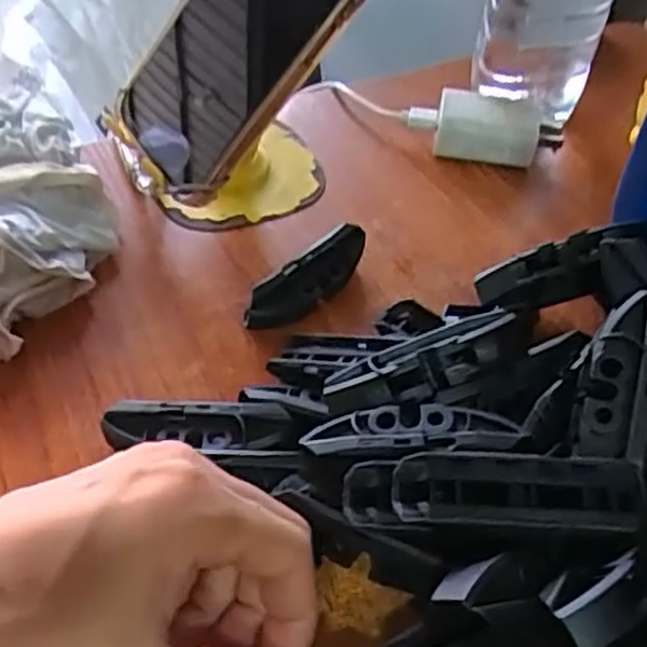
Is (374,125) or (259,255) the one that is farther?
(374,125)

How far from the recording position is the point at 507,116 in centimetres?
43.9

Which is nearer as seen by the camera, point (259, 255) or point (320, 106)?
point (259, 255)

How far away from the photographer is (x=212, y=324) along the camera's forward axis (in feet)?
1.123

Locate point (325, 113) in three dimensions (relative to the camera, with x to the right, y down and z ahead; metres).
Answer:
(0.000, -0.122, 0.462)

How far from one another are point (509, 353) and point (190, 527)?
0.141m

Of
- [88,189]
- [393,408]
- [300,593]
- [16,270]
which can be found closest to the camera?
[300,593]

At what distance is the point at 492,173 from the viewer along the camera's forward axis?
1.448 ft

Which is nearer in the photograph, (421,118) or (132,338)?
(132,338)

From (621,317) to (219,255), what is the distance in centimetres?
19.5

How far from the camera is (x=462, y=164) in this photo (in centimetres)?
44.2

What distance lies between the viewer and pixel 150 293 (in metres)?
0.358

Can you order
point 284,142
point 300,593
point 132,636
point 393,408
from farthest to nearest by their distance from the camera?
point 284,142, point 393,408, point 300,593, point 132,636

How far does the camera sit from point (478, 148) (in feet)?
1.433

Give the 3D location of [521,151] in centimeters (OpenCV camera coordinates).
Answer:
(10.7, -9.3, 43.4)

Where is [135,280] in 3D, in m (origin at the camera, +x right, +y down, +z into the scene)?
(-0.089, -0.020, 0.363)

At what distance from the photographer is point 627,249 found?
11.20 inches

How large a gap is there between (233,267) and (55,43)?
0.363m

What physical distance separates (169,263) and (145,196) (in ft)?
0.149

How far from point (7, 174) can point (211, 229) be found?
0.099 metres

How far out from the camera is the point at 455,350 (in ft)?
0.898

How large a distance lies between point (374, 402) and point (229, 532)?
3.38 inches

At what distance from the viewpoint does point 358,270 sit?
37.5 cm
